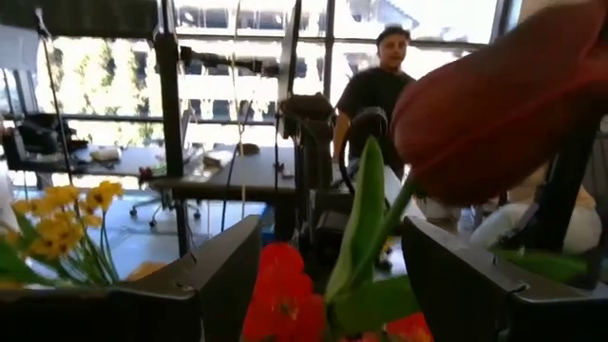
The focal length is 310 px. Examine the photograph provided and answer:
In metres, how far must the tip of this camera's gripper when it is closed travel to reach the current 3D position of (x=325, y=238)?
0.246

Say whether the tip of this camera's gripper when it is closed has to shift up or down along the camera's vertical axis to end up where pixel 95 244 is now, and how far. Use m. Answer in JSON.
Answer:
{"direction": "down", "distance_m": 0.067}

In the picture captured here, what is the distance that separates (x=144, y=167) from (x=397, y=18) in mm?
2525

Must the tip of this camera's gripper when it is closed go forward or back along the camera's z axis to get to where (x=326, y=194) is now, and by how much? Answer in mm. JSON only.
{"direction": "forward", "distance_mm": 245}

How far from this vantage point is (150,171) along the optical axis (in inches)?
64.87

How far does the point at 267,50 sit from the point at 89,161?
1.848 metres

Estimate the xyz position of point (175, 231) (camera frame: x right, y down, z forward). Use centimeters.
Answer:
(-109.3, 47.5, 254.6)

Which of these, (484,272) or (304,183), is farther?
(304,183)

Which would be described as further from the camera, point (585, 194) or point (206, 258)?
point (585, 194)

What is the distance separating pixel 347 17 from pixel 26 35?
2.793 meters

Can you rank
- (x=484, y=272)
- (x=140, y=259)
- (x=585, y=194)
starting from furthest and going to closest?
1. (x=140, y=259)
2. (x=585, y=194)
3. (x=484, y=272)

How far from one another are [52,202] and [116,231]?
256.0cm

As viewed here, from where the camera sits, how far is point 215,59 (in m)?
0.930

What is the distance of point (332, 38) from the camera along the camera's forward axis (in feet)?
9.225

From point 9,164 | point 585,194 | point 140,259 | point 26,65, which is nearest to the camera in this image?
point 585,194

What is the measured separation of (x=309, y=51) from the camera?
9.331 ft

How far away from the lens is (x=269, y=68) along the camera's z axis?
1022 millimetres

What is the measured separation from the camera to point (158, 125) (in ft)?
10.243

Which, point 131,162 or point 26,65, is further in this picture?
point 26,65

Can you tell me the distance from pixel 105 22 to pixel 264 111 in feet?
5.603

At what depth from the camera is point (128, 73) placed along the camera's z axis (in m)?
2.994

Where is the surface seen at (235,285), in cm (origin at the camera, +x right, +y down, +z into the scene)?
(-1.8, 2.7, 7.5)

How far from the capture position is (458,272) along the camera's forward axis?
0.239ft

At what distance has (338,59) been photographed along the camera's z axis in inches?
115.30

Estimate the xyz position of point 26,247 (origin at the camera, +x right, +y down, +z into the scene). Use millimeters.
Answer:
(-304, 80, 330)

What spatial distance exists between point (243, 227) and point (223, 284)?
0.93 inches

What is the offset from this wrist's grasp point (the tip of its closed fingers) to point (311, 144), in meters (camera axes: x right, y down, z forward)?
(-0.004, -0.061, 0.339)
